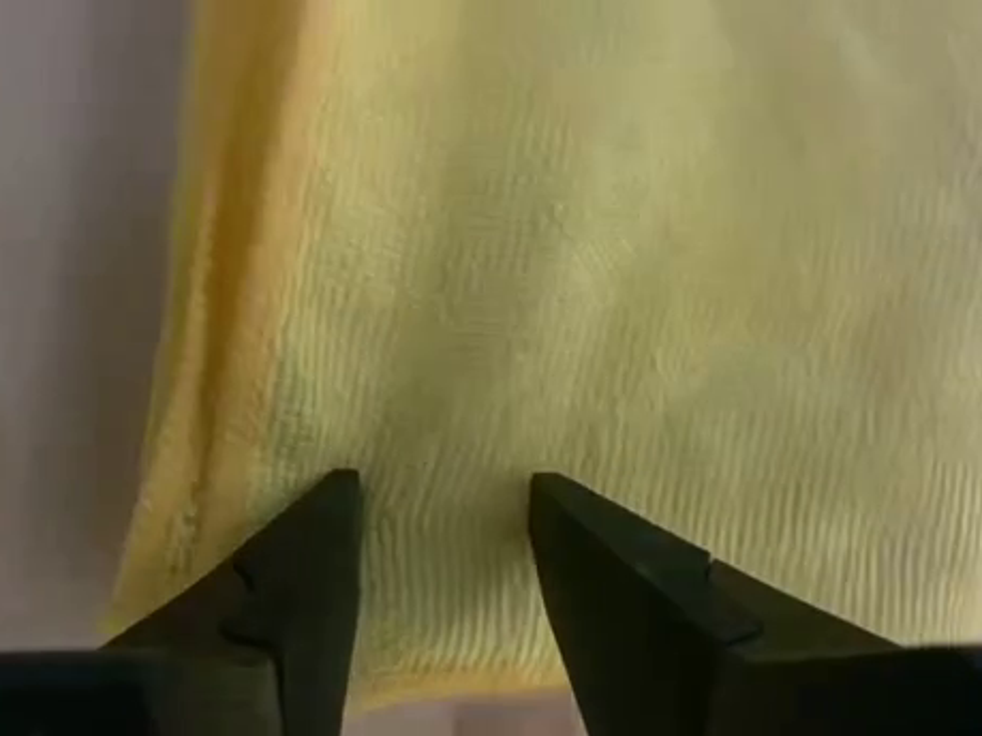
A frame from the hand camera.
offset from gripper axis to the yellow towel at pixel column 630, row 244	1.1 inches to the right; 1.5 inches up.
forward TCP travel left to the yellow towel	0.7 inches.
